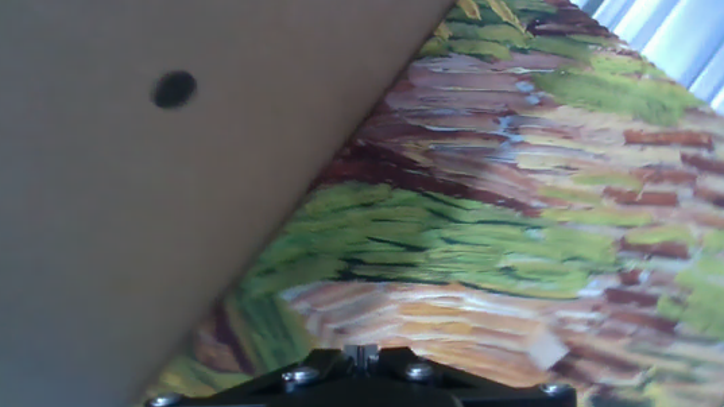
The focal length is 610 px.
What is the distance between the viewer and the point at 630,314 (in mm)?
404

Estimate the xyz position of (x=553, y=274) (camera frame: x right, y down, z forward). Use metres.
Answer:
(0.129, 0.047, 0.409)

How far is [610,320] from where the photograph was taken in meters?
0.405

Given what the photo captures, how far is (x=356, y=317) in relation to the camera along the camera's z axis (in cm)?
42.1

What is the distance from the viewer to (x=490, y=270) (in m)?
0.413

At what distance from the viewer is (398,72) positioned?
0.417 metres

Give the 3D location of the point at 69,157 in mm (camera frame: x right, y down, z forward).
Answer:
(-133, -21, 279)

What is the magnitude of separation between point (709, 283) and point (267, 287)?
0.294 metres

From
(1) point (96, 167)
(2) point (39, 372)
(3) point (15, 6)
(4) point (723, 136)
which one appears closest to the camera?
(3) point (15, 6)

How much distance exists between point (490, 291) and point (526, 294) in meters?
0.024

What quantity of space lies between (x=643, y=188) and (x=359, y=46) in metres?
0.210

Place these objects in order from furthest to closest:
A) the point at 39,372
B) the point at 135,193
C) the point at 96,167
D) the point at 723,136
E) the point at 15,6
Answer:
the point at 723,136
the point at 39,372
the point at 135,193
the point at 96,167
the point at 15,6

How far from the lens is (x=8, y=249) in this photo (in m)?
0.285

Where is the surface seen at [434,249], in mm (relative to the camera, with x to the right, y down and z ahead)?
(50, 32, 416)

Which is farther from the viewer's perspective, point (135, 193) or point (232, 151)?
point (232, 151)

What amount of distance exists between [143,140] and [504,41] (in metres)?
0.244

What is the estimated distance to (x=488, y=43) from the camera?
16.13 inches

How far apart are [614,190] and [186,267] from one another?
0.282 meters

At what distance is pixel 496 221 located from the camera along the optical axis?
41.2 cm

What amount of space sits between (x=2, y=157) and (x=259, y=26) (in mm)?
133

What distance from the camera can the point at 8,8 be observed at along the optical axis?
0.226m

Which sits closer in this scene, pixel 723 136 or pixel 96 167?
pixel 96 167

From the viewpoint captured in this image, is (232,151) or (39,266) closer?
(39,266)
